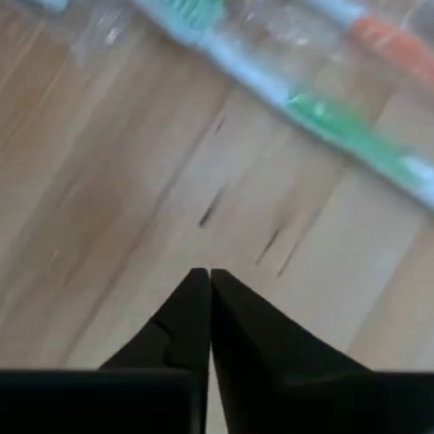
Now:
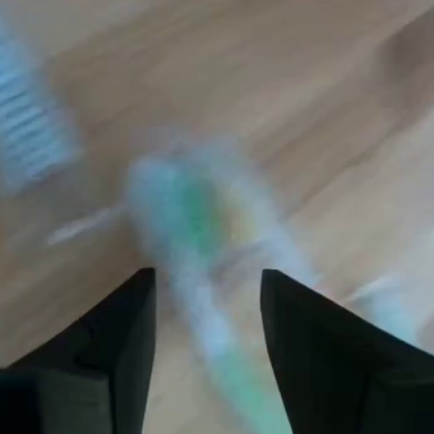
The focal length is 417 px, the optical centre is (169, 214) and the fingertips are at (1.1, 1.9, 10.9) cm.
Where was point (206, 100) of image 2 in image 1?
out of view
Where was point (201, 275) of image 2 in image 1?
[216, 29]
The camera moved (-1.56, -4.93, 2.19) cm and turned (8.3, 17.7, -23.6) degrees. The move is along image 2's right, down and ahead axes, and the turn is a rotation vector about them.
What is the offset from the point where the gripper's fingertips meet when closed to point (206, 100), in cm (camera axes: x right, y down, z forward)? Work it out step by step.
Match in image 1: out of view, so can't triangulate
Estimated depth ≈ 11.6 cm
Right of the camera = (x − centre x) × depth / focal length = (206 − 169) × 11.6 / 417 = 1.0 cm
Down from the camera = (y − centre y) × depth / focal length = (100 − 214) × 11.6 / 417 = -3.2 cm
From the fingertips = (right, down, depth) − fingertips = (1.0, -3.2, 11.6) − (1.1, 1.9, 10.9) = (-0.1, -5.1, 0.7) cm
Is that point where the fingertips would close? no
